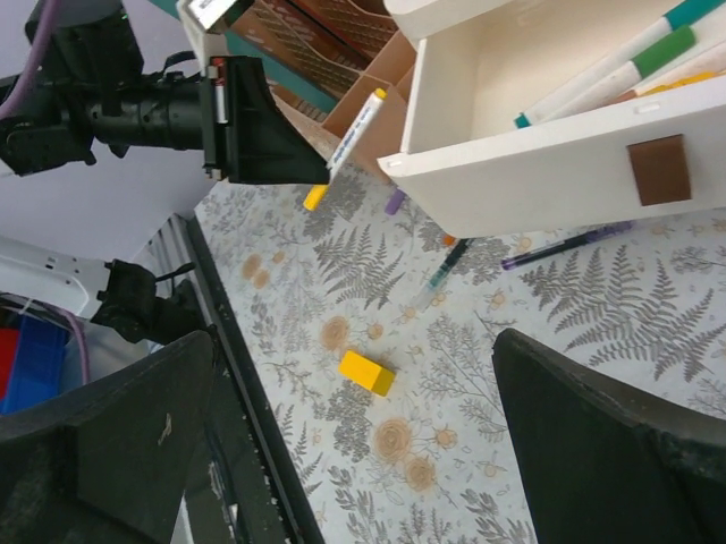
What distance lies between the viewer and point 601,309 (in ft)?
1.30

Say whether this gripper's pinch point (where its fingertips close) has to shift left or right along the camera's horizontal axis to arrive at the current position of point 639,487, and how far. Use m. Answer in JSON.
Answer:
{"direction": "right", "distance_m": 0.044}

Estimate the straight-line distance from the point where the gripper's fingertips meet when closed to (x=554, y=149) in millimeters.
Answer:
135

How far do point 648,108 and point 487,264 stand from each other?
0.936 feet

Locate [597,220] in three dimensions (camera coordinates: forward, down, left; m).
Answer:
(0.266, -0.028, -0.127)

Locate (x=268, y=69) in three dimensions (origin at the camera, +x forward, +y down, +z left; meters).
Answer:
(0.545, -0.225, 0.105)

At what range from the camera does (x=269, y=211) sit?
29.29 inches

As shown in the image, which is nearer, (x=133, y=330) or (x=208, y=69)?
(x=208, y=69)

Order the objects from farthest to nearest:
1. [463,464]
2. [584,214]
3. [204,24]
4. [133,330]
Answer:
[133,330] → [463,464] → [204,24] → [584,214]

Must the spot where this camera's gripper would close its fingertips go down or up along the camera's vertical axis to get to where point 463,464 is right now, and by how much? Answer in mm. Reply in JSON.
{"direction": "down", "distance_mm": 140}

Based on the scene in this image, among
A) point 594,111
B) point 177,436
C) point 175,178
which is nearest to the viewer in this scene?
point 177,436

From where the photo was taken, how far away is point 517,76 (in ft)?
1.09

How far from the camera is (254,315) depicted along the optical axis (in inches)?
25.78

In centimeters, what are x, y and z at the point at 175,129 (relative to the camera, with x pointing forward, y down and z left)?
(40.4, -11.8, 15.6)

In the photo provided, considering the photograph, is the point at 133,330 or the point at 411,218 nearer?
the point at 411,218

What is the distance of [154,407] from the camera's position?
0.10m

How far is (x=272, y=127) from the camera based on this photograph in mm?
413

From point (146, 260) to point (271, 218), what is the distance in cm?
33.7

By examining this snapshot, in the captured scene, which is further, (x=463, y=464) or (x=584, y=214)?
(x=463, y=464)

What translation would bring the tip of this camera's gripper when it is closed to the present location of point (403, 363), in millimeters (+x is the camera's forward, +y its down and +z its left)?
(336, 70, -43)

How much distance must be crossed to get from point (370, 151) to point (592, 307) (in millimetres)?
303

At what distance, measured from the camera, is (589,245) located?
42.5 cm

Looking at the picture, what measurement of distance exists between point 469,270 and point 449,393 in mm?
123

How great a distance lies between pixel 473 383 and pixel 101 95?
390 millimetres

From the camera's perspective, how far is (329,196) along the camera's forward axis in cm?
67.3

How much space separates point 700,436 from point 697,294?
0.36 meters

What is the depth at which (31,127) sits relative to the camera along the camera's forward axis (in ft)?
1.30
